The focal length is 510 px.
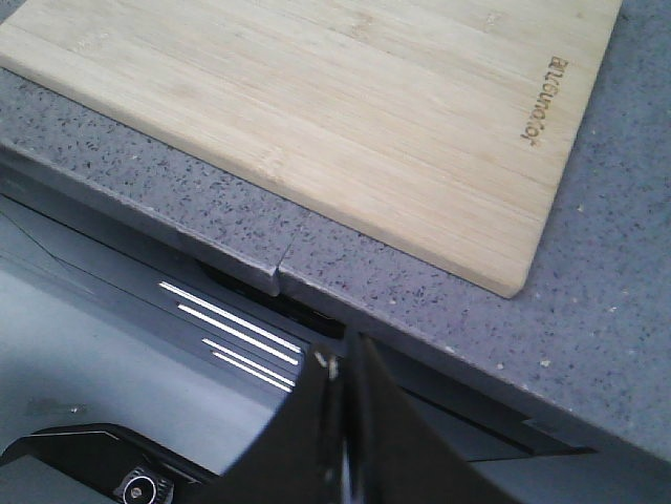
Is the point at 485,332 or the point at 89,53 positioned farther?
the point at 89,53

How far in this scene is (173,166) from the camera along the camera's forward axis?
291 mm

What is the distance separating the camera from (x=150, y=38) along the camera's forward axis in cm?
30.8

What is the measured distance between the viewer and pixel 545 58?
0.315 metres

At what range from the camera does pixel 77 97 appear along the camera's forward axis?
301 mm

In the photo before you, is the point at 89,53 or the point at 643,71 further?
the point at 643,71

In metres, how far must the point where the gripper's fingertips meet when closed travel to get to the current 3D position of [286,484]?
0.053

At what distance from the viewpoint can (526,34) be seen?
32.2cm

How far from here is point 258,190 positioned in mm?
288

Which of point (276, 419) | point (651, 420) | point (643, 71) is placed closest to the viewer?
point (276, 419)

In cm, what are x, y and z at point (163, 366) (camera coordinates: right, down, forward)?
(-37.0, 27.8, 113.5)

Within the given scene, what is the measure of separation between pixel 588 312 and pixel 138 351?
106.5 centimetres

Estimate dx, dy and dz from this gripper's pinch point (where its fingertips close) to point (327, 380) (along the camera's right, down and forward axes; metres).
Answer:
(-0.004, -0.006, -0.023)

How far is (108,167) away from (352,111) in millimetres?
140

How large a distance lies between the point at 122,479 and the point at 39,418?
0.977ft

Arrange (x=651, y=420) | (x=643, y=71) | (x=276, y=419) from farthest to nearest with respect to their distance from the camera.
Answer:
(x=643, y=71), (x=651, y=420), (x=276, y=419)

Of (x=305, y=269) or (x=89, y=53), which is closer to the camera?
(x=305, y=269)

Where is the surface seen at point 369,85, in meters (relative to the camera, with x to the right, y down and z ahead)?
(0.022, -0.089, 0.300)

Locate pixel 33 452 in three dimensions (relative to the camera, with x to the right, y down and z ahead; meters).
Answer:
(-0.543, 0.385, 0.945)

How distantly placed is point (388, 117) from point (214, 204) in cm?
10.9

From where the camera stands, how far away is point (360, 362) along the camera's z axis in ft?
0.329

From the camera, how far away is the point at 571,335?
0.857 feet

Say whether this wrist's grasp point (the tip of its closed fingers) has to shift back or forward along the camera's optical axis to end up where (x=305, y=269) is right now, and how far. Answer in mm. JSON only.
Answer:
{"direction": "forward", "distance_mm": 153}

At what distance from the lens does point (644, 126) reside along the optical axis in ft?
1.046

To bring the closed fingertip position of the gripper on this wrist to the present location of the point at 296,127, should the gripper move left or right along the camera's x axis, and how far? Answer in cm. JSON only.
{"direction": "left", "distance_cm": 2.3}

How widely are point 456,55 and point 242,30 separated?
0.130m

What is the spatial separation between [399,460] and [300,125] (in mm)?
238
